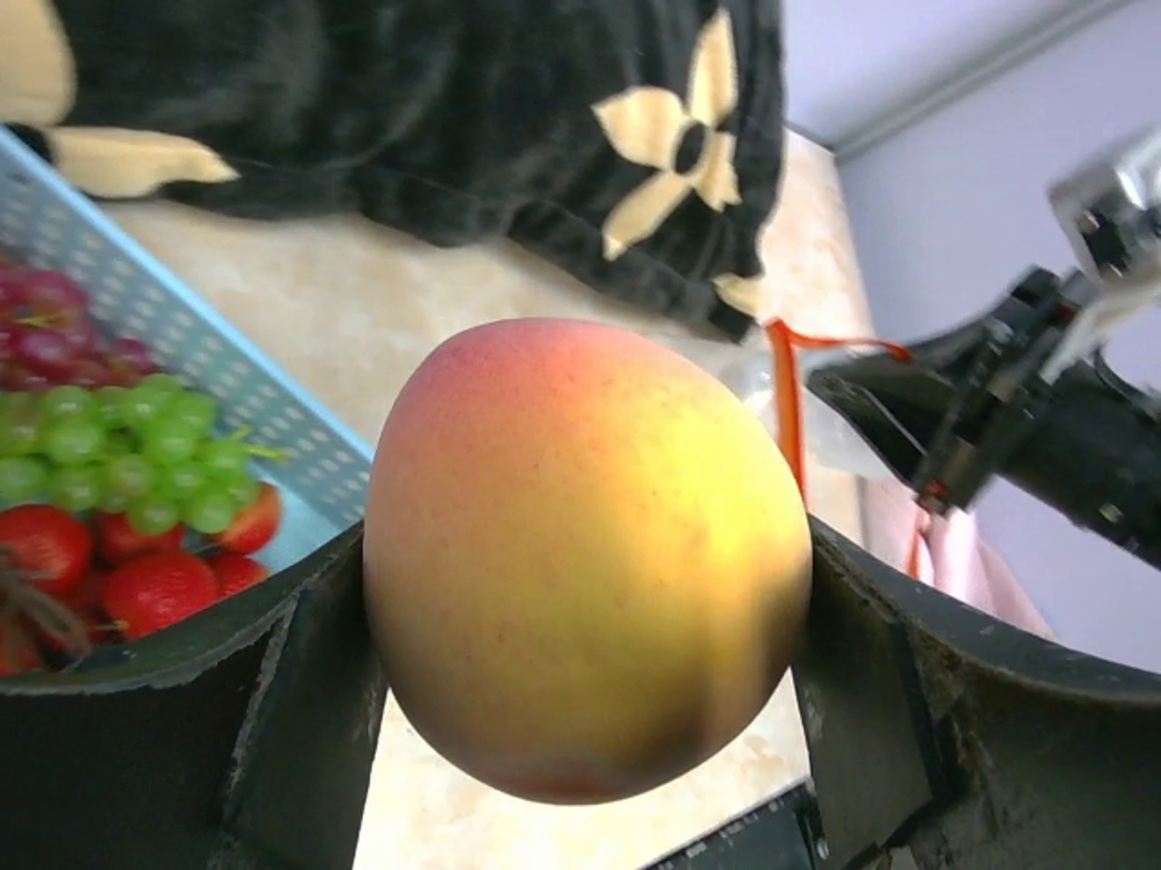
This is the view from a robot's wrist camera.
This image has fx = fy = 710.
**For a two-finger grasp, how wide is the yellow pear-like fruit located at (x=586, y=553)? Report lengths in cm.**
approximately 6.7 cm

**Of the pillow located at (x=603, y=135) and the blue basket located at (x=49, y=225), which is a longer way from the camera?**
the pillow

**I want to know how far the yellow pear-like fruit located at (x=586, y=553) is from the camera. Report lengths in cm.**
approximately 9.2 cm

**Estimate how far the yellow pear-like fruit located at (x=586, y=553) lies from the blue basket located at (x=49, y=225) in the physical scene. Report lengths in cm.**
approximately 30.9 cm

